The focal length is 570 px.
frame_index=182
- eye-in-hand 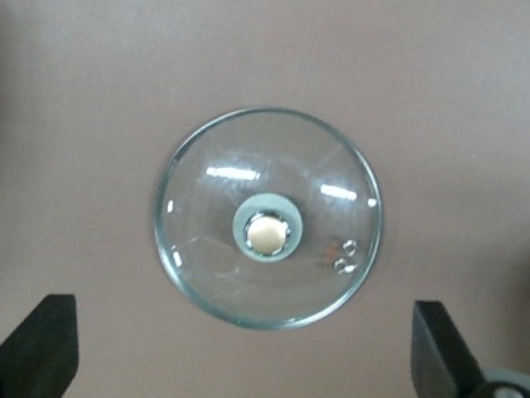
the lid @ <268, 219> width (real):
0.24 meters.
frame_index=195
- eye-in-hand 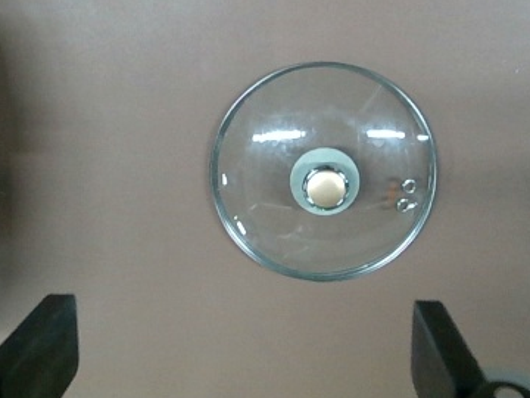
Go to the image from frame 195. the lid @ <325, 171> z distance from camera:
0.55 meters.
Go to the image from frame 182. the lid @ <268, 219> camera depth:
0.55 meters.
